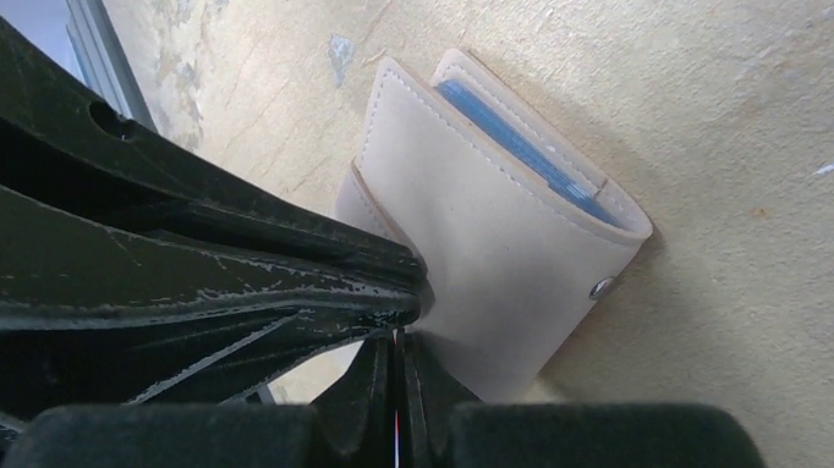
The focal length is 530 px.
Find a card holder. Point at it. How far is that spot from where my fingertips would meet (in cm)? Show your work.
Where the fingertips would meet: at (397, 354), depth ~ 14.6 cm
Card holder: at (470, 183), depth ~ 12.5 cm
Forward = object depth - fingertip depth = 12.5 - 14.6 = -2.1 cm
Right of the fingertips ~ 1.7 cm
Down from the fingertips ~ -4.5 cm
Total distance = sqrt(forward**2 + right**2 + down**2) = sqrt((-2.1)**2 + 1.7**2 + (-4.5)**2) = 5.2 cm
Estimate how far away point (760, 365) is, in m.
0.102
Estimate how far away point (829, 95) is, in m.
0.088
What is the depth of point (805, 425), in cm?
9.7
